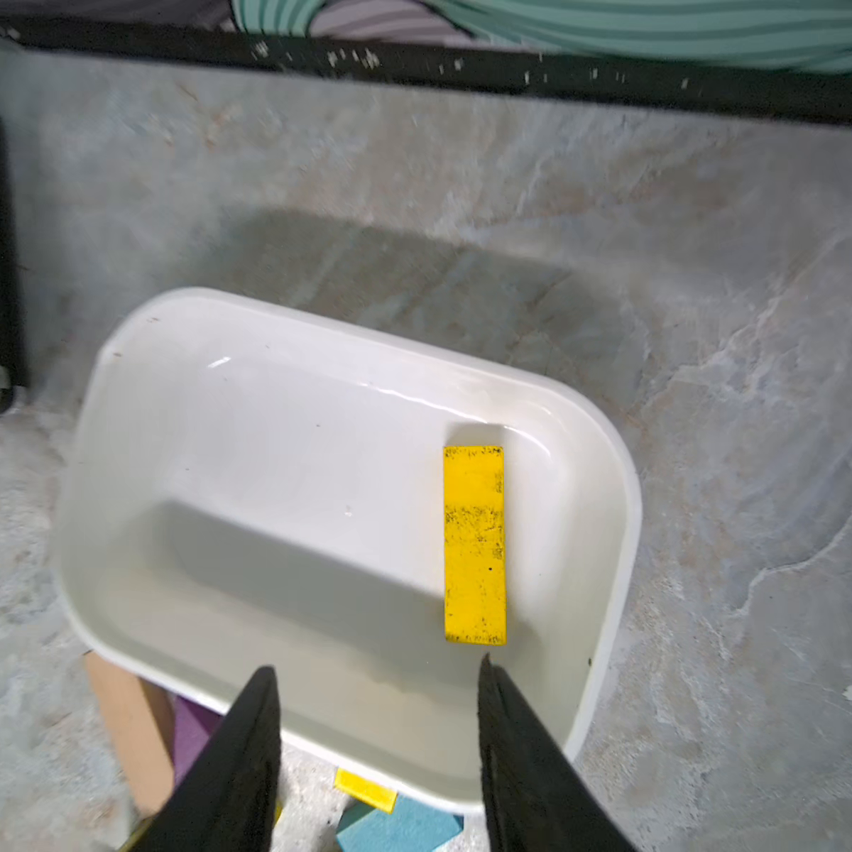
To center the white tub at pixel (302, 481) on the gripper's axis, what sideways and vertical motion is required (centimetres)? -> 3.9 centimetres left / 6.2 centimetres down
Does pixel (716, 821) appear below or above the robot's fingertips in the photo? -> below
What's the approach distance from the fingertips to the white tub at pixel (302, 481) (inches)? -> approximately 6.6 inches
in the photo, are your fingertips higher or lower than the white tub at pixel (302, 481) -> lower
